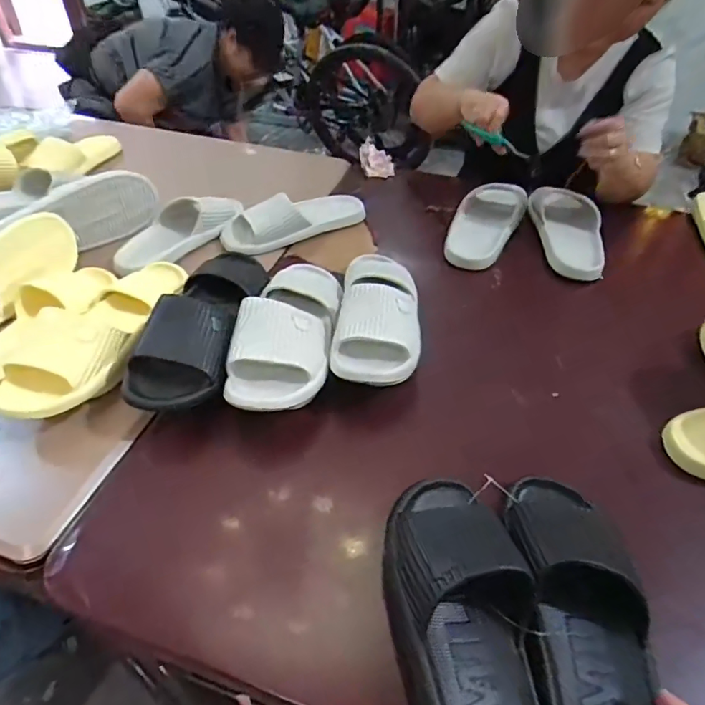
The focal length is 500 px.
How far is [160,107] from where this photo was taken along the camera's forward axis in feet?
5.236

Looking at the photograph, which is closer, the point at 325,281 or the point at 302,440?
the point at 302,440

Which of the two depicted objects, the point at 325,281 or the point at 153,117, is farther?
the point at 153,117

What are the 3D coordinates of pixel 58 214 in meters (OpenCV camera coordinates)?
(-0.459, -0.215, 0.776)

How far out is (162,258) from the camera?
0.789 m

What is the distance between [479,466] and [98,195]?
738mm

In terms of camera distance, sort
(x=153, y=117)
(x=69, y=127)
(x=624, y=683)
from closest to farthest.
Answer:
(x=624, y=683) → (x=69, y=127) → (x=153, y=117)

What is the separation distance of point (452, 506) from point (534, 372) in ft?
0.794

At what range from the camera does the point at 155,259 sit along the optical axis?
30.94 inches

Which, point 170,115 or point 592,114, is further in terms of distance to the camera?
point 170,115

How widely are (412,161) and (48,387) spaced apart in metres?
2.261

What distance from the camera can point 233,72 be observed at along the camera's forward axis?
1620 millimetres

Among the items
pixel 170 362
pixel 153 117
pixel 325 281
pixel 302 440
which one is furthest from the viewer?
pixel 153 117

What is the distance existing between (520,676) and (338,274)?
578 mm

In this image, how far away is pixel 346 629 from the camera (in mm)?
757

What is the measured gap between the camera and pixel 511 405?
2.122ft

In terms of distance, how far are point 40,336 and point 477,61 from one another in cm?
96.4

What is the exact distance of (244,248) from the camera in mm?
843

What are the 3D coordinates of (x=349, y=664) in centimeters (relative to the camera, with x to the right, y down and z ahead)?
(-0.5, 47.5, 75.7)

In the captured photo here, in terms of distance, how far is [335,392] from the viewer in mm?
650

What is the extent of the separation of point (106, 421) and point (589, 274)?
730mm

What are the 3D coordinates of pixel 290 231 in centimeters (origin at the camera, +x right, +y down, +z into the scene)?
(-10.6, -20.8, 85.6)

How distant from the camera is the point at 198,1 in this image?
7.680ft
